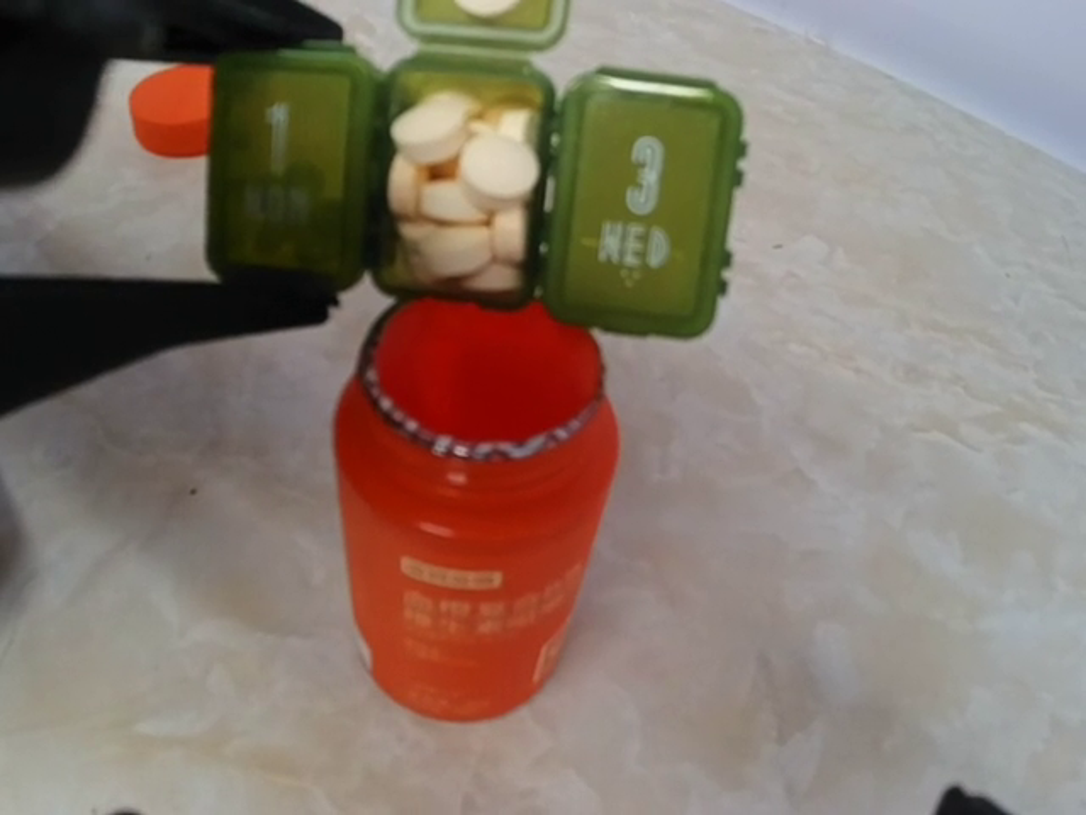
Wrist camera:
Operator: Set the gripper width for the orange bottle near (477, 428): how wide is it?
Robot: 5 cm
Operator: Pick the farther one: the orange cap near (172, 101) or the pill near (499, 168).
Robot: the orange cap
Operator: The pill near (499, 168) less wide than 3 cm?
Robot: yes
